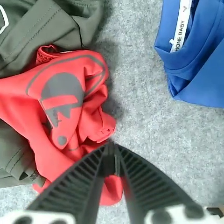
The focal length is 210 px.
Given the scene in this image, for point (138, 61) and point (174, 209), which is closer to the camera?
point (174, 209)

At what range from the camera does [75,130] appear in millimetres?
200

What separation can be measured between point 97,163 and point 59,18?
156 mm

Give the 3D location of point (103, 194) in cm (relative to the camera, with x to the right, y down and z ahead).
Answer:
(-0.9, 8.9, 22.9)

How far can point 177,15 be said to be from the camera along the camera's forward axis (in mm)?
192

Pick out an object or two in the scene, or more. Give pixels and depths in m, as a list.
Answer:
- crumpled red shirt (65,117): 0.192 m
- olive shirt (38,28): 0.211 m

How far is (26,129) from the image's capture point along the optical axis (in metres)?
0.210

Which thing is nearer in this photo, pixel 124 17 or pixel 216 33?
pixel 216 33

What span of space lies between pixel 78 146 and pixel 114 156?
3.94 inches

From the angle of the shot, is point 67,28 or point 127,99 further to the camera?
point 127,99

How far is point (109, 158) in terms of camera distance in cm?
11.9

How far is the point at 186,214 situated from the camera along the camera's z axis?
0.072 m

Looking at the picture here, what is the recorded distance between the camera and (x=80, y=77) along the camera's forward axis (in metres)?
0.188

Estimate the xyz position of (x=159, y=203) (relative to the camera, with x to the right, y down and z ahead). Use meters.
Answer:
(0.018, 0.036, 0.081)

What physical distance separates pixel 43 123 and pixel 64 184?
12.5 centimetres

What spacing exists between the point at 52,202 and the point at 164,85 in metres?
0.177

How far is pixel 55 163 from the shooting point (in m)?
0.206

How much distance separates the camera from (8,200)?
0.306 meters
